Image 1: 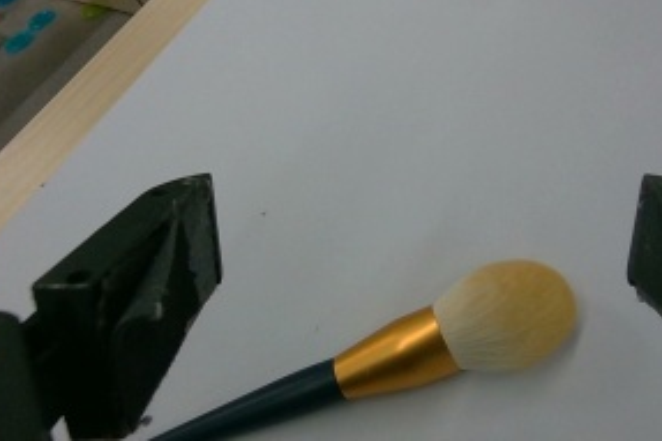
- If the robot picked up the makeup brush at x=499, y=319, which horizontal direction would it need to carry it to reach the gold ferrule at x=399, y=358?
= left
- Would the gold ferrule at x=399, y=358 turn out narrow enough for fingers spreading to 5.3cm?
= Yes
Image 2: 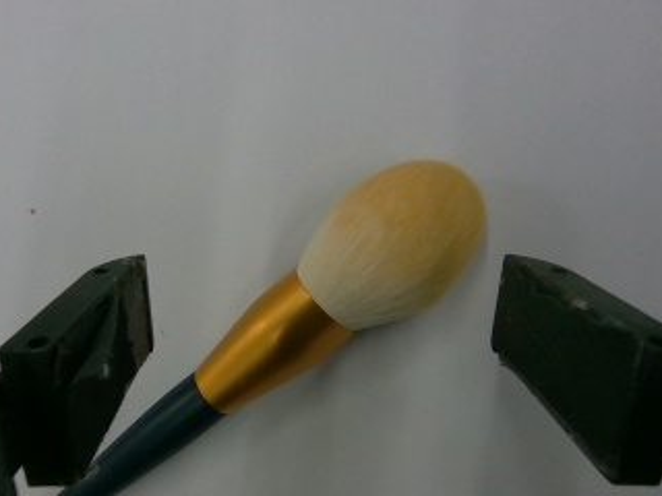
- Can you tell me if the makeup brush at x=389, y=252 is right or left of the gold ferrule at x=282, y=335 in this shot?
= right
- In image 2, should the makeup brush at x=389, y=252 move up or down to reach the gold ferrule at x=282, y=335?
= down
